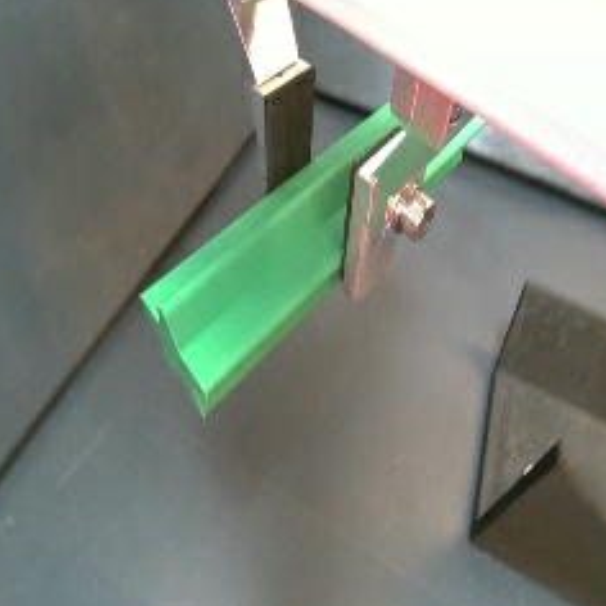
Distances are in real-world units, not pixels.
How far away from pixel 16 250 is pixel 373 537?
203 mm

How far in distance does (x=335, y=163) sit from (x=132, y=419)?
0.470 ft

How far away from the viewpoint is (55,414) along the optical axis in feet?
0.669

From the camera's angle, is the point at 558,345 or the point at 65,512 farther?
the point at 558,345

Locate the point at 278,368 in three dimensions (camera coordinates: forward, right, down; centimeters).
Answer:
(22.7, -1.4, 2.8)

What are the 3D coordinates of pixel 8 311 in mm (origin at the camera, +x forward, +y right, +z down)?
(190, -142, 3)

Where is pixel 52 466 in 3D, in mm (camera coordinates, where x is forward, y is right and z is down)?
(191, -122, 60)

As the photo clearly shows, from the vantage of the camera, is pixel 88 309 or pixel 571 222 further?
pixel 571 222

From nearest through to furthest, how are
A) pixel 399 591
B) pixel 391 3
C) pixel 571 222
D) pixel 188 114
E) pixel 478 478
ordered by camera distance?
pixel 391 3 → pixel 399 591 → pixel 478 478 → pixel 188 114 → pixel 571 222

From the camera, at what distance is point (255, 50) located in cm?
13.0

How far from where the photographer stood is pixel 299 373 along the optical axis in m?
0.227

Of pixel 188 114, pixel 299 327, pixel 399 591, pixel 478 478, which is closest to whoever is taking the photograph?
pixel 399 591

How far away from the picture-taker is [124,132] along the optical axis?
0.240 m

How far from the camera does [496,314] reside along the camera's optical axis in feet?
0.847

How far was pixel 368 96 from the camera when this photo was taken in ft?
1.127

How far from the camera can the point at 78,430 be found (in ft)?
0.660

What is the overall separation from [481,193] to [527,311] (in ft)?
0.378

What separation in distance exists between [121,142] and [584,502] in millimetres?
260

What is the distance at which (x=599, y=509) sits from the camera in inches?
5.43

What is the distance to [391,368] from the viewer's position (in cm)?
23.3

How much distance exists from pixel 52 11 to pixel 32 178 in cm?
7.3

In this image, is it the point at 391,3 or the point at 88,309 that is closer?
the point at 391,3
